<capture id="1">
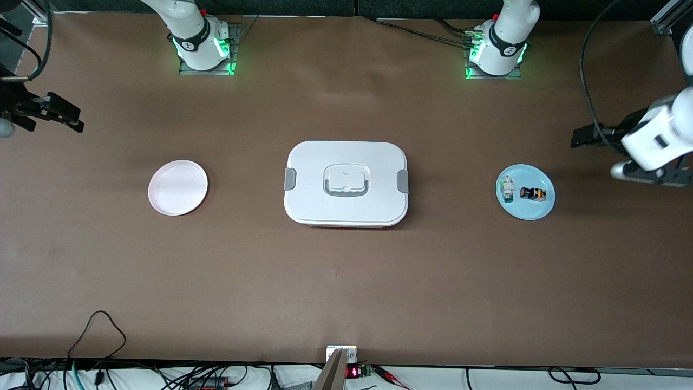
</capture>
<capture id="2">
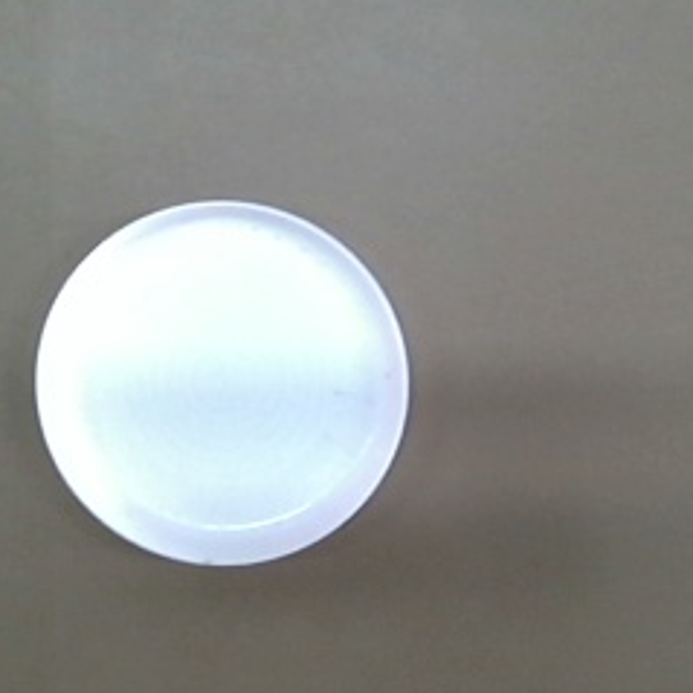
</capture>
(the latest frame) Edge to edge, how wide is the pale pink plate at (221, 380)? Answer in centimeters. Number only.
18.7
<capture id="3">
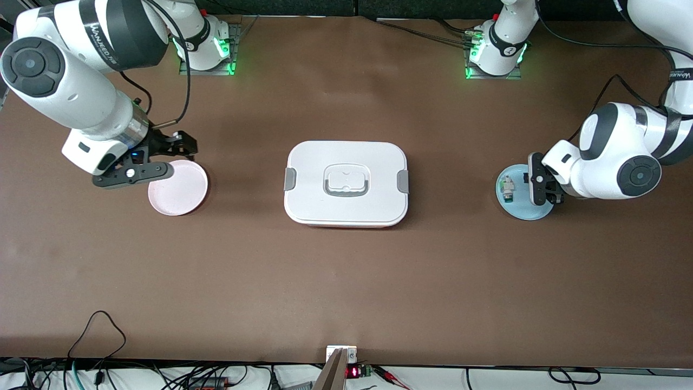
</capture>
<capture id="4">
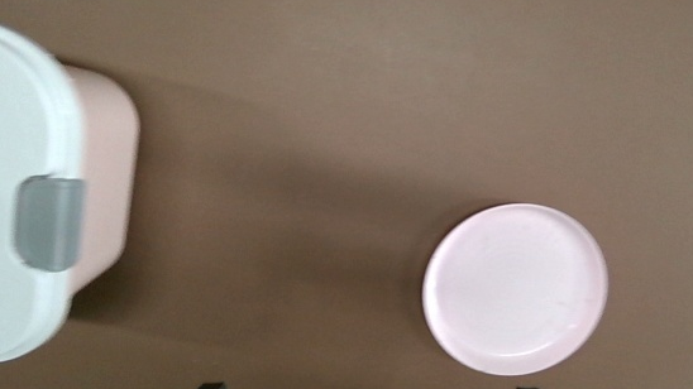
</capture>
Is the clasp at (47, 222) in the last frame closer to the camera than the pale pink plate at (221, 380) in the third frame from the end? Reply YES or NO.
YES
